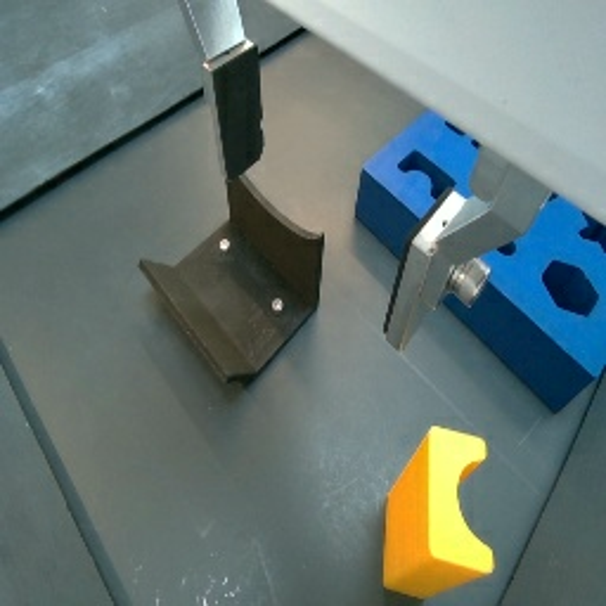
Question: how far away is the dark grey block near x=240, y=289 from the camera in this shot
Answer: 0.344 metres

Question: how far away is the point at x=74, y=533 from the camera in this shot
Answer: 0.246 metres

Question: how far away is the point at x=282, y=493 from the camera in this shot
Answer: 0.273 metres

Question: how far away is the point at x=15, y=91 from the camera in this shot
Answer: 0.389 metres

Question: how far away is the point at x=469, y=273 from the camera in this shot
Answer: 0.110 metres

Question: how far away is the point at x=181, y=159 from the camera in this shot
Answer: 0.433 metres

